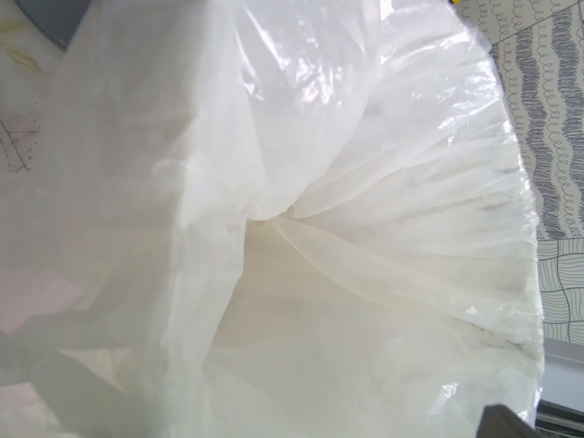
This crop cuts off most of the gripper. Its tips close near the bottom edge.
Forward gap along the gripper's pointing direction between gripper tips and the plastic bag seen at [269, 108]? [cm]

about 4.4cm

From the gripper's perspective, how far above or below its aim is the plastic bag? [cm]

7.3cm up

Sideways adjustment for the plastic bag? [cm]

1.5cm left

